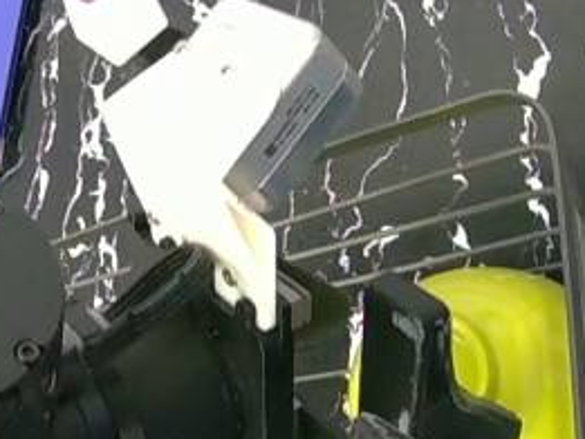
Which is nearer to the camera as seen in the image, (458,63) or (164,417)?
(164,417)

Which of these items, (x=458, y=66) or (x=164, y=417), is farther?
(x=458, y=66)

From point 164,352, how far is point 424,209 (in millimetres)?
249

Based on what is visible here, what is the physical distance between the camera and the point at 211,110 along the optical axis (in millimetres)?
204

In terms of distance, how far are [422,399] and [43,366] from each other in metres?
0.108

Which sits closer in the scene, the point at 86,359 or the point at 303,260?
the point at 86,359

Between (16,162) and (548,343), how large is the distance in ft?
1.586

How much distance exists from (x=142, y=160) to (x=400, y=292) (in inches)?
2.84

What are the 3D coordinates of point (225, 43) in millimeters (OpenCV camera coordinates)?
(-16, -41, 212)

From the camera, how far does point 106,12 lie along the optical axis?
0.220 meters

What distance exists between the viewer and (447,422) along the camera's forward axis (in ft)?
0.829

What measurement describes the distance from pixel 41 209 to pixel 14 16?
189 millimetres

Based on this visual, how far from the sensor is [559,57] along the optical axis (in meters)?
0.449

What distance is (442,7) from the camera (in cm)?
49.8

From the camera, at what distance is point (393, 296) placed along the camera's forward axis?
221 millimetres

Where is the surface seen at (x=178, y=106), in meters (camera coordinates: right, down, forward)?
(-0.027, -0.026, 0.209)

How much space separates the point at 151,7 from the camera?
8.86 inches

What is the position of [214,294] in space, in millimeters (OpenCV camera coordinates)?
(-22, 21, 242)

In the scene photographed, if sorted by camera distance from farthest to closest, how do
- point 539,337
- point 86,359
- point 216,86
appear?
point 539,337 → point 86,359 → point 216,86

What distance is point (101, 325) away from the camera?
24.1 cm

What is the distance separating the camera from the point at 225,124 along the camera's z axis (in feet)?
0.658

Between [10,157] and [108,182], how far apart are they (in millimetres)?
130

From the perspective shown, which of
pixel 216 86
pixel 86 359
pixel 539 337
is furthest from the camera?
pixel 539 337
